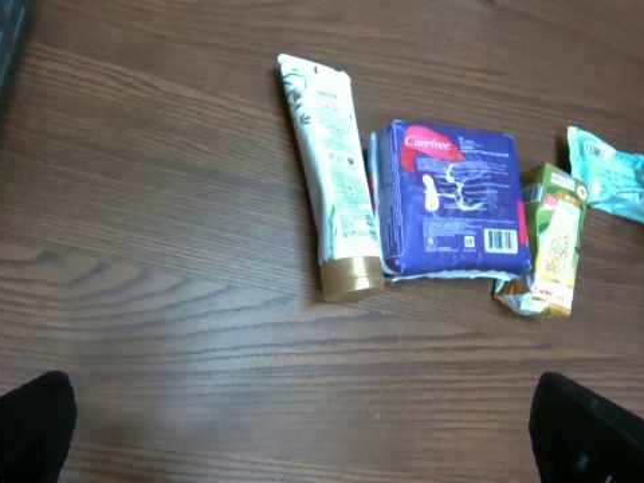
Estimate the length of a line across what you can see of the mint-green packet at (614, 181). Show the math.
Actual size ≈ 6.6 cm
Edge pixels: (603, 210), (625, 153)
Size in the image = √((625 − 603)² + (210 − 153)²) = 61 px
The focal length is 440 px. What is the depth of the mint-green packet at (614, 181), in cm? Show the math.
Distance from the camera = focal length × actual size / size in the image = 440 × 6.6 / 61 = 47.6 cm
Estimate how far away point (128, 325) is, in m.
0.31
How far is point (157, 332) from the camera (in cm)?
31.8
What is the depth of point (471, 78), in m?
0.46
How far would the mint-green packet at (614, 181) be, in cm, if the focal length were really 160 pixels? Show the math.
Distance from the camera = focal length × actual size / size in the image = 160 × 6.6 / 61 = 17.3 cm
